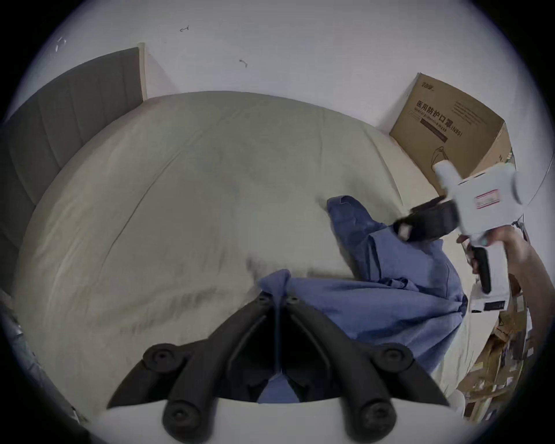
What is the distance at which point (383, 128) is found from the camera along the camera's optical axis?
2.535ft

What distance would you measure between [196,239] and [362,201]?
284 millimetres

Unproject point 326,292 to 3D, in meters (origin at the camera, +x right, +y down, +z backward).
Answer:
(0.048, 0.068, -0.147)

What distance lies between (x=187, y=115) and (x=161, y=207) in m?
0.38

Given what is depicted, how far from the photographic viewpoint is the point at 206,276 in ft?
0.52

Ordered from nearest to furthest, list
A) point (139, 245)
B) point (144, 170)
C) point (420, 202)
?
point (139, 245)
point (144, 170)
point (420, 202)

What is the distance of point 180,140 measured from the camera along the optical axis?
30.0cm

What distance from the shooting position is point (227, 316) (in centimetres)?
14.0

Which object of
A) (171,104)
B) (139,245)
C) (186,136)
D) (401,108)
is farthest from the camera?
(401,108)

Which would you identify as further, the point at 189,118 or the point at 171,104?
the point at 171,104

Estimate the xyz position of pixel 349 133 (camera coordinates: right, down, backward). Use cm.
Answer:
(26.1, -32.7, -51.2)

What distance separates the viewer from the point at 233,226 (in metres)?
0.20

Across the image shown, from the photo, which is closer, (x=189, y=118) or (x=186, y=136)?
(x=186, y=136)

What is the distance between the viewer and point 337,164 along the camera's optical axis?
34.3 cm

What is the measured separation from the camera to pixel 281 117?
1.512 feet

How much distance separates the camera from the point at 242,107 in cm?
47.6

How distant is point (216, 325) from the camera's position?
133mm

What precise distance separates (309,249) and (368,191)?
0.672 ft

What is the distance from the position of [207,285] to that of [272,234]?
9.9 centimetres

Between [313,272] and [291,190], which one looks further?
[291,190]

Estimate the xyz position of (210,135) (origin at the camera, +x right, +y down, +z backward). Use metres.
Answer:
(-0.157, -0.203, -0.326)

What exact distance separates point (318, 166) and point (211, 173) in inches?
8.14

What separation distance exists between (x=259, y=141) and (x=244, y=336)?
0.36 meters
